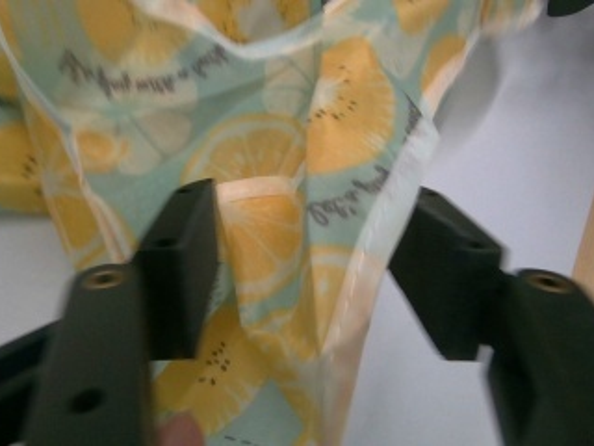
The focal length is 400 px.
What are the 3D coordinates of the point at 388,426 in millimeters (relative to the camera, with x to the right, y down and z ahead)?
(30, 66, 132)

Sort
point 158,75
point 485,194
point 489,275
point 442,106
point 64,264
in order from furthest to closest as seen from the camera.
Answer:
point 442,106
point 485,194
point 64,264
point 158,75
point 489,275

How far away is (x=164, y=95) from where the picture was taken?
0.10m

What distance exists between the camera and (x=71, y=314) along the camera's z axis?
0.202ft

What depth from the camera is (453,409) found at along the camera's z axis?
14.1 centimetres

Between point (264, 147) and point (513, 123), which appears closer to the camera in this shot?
point (264, 147)

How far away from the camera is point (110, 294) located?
0.218ft

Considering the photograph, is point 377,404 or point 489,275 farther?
point 377,404

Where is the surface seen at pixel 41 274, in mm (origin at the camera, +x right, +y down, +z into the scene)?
(-80, 16, 122)

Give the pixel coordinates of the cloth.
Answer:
[283, 270]

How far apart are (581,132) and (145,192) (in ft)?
0.83

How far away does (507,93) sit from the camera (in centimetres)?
24.0

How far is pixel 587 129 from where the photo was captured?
24.6cm

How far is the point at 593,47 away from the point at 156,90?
0.33 m

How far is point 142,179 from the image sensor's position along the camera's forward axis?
0.349 ft

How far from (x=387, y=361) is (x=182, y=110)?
0.11 meters

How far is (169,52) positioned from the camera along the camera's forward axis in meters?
0.10
